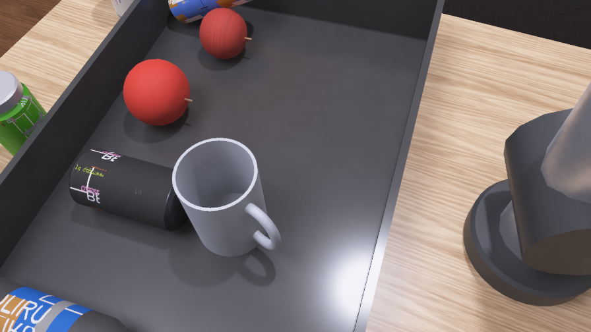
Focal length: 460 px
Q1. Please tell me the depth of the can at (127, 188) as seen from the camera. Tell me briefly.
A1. Somewhere near 47.8 cm.

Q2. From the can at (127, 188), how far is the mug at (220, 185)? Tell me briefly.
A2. About 9.8 cm.

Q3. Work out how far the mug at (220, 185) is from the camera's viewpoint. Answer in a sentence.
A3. The mug at (220, 185) sits about 51.9 cm away.

